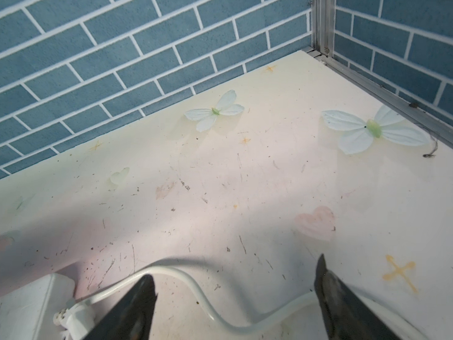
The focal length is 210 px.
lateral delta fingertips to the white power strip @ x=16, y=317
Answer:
left: 0.202 m
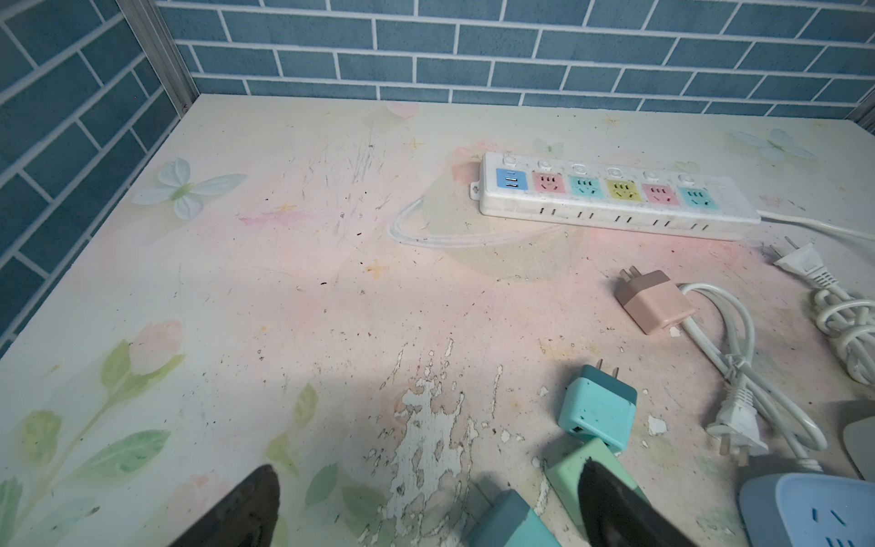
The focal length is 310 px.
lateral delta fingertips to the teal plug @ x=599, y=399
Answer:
right: 0.121 m
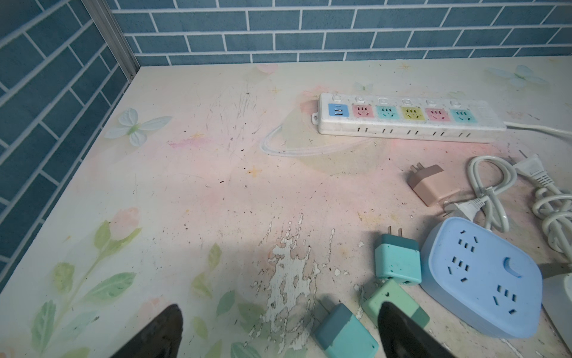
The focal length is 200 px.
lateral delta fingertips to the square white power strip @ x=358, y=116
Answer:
right: 0.134 m
